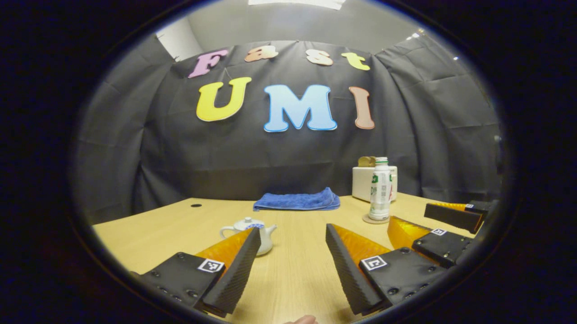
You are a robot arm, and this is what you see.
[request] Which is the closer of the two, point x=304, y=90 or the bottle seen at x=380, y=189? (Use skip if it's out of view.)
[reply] the bottle seen at x=380, y=189
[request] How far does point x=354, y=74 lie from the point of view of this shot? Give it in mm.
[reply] 729 mm
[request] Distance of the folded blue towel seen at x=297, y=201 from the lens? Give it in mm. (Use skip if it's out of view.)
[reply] 578 mm
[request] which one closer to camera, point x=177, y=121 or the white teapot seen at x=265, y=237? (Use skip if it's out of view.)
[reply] the white teapot seen at x=265, y=237
